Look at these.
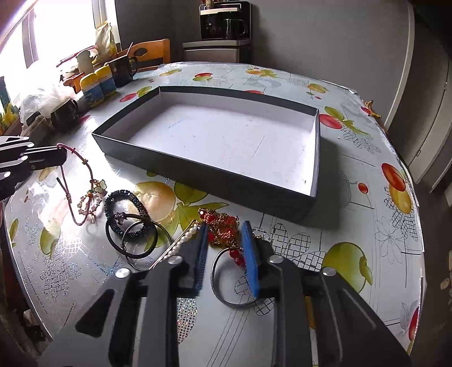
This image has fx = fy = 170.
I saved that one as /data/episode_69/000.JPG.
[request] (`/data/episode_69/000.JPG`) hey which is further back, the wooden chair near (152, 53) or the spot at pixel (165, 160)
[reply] wooden chair near (152, 53)
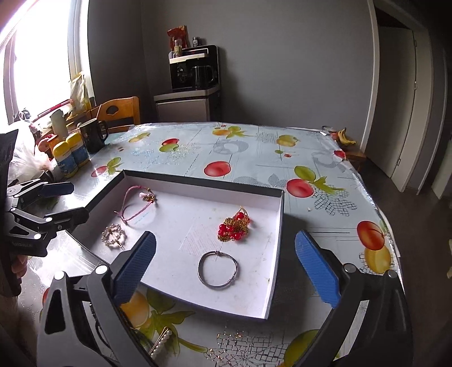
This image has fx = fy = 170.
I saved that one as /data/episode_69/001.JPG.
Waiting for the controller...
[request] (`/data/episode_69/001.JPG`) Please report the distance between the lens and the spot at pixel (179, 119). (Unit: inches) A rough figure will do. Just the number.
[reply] 43
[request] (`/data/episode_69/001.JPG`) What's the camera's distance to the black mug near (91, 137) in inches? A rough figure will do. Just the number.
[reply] 19
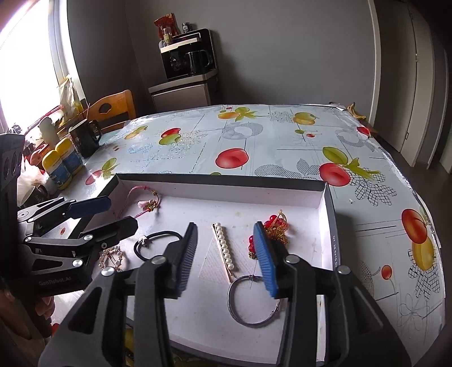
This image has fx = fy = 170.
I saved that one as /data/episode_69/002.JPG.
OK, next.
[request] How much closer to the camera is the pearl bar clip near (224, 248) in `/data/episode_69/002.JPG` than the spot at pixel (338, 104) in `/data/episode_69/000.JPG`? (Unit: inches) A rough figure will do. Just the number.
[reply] 6
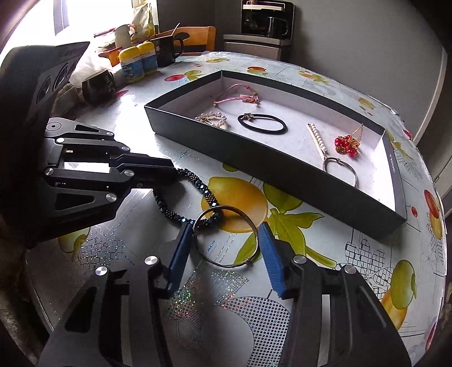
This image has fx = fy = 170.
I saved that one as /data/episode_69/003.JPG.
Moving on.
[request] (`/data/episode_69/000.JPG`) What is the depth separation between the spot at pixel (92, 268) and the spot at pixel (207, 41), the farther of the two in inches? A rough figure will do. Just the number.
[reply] 28
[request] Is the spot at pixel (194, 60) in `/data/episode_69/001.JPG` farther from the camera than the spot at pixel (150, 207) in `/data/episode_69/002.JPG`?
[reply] yes
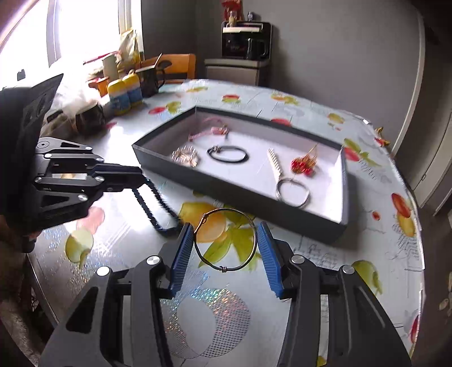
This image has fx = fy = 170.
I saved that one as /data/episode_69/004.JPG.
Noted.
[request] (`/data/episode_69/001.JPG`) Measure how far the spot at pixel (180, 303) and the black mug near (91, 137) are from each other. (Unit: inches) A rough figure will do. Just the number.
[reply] 24
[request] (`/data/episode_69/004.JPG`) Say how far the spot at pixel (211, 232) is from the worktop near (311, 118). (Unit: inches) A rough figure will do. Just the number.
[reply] 16
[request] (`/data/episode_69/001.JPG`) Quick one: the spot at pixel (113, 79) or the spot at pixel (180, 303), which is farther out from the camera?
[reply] spot at pixel (113, 79)
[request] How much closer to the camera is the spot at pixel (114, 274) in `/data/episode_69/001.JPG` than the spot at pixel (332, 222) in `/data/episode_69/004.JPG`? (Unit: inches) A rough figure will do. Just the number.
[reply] 3
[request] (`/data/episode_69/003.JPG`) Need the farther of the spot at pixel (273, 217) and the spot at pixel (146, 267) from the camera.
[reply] spot at pixel (273, 217)
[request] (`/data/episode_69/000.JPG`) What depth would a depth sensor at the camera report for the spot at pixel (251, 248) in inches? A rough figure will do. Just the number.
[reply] 4
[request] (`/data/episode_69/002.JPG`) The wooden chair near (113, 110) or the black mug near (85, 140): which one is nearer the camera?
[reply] black mug
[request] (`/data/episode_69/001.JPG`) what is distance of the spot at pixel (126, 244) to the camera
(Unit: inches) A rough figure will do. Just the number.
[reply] 8
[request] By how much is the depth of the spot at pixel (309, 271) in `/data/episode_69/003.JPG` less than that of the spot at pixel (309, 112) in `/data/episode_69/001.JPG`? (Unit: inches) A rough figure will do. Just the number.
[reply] 44
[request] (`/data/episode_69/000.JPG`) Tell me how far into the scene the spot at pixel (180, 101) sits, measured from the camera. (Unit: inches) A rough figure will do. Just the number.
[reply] 12
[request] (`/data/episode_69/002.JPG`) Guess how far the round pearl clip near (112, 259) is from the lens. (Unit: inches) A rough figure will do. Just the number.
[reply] 7
